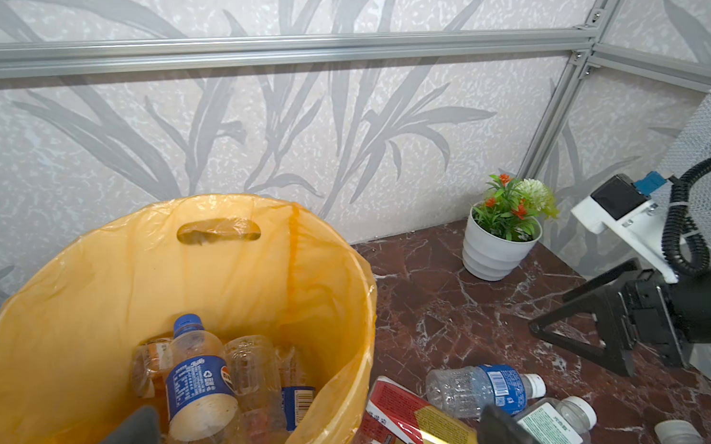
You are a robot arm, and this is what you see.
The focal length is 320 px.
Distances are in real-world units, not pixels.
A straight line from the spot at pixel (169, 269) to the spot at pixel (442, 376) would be 385mm long.
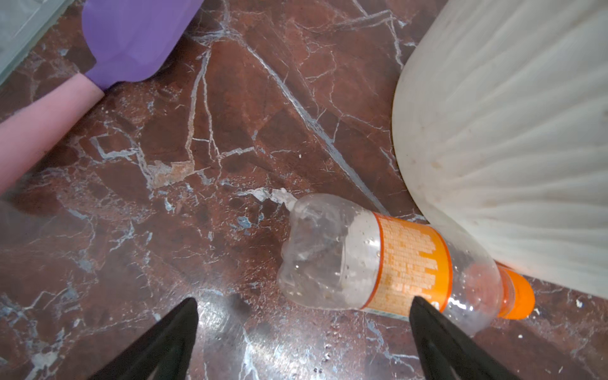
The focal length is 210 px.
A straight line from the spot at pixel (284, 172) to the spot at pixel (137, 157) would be 110mm long.
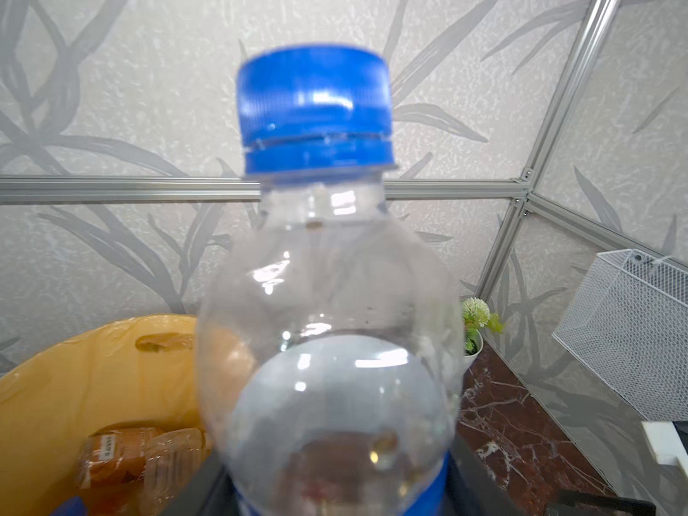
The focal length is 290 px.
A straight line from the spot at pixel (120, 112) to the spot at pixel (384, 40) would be 436mm long.
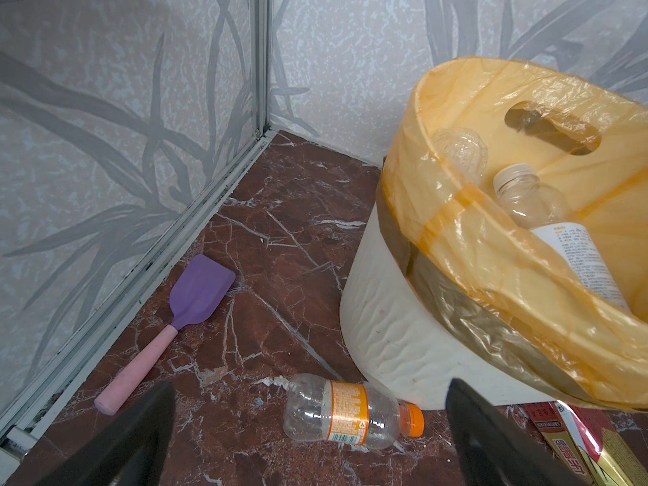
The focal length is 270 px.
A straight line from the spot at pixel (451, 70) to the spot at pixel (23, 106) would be 390mm long.
